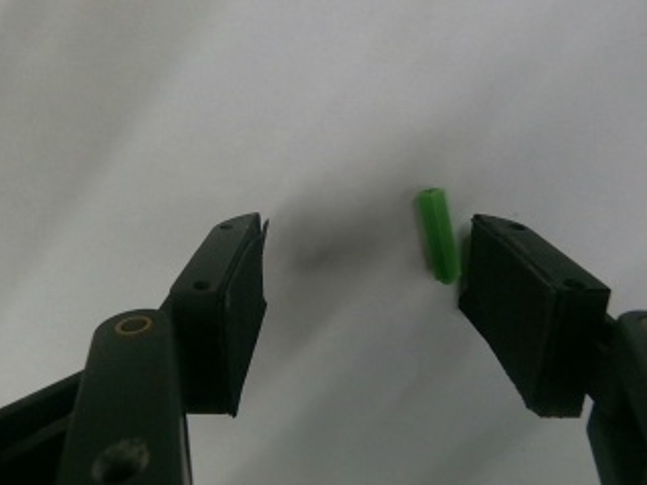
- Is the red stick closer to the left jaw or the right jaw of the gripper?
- The stick is green rather than red, and it is closer to the right jaw.
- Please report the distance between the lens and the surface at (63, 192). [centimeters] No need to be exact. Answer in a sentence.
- The surface at (63, 192) has a depth from the camera of 12 centimeters.
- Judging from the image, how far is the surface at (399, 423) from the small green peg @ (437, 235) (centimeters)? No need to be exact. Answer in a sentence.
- Measured in 3D, the distance from the surface at (399, 423) to the small green peg @ (437, 235) is 6 centimeters.
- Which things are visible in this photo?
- The photo shows a small green stick-shaped piece on a plain whitish surface, along with the two dark jaws of a gripper.
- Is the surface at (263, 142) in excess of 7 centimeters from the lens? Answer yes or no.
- Yes.
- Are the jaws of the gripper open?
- Yes, the jaws of the gripper are open.
